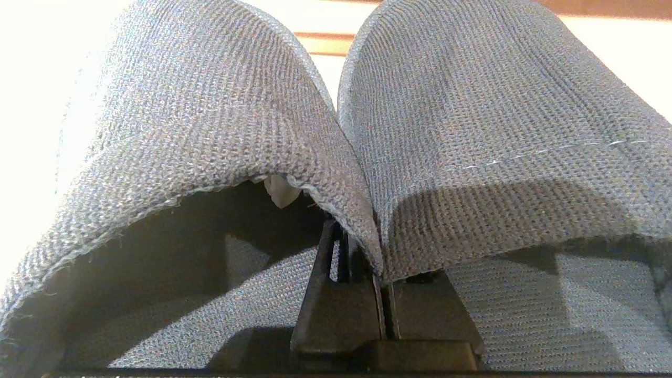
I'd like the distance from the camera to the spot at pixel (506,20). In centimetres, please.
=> Around 12.3 cm.
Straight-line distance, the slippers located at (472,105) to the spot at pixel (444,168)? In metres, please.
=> Roughly 0.026 m.
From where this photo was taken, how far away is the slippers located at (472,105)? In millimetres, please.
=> Somewhere near 107 mm.
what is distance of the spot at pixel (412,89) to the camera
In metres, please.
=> I'd say 0.117 m.
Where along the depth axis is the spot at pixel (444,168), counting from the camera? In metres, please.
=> The depth is 0.097 m.
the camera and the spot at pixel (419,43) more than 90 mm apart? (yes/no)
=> yes
